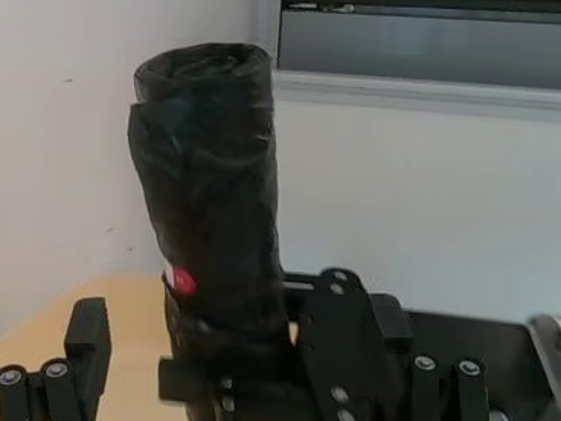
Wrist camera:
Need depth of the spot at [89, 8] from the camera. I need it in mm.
512

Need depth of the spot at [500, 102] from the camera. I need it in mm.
718

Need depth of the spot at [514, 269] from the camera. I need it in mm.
768

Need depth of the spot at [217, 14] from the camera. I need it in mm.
770

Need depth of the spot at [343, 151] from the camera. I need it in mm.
784

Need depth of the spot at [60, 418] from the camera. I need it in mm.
136

